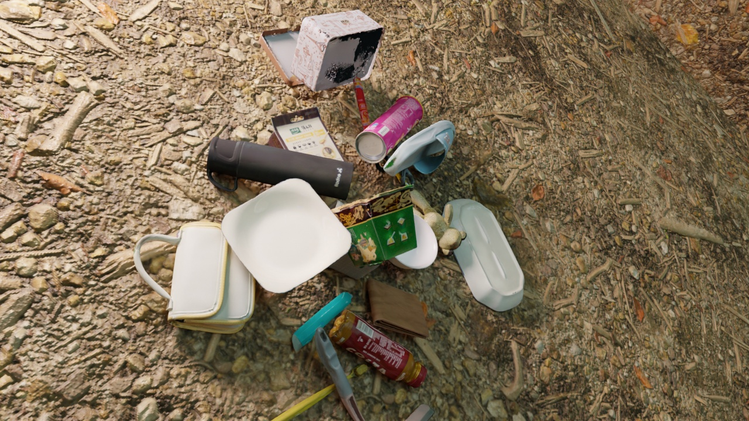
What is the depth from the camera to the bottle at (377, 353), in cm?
90.0
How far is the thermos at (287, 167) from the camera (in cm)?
93.1
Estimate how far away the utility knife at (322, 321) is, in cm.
90.1
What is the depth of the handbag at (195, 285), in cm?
80.6
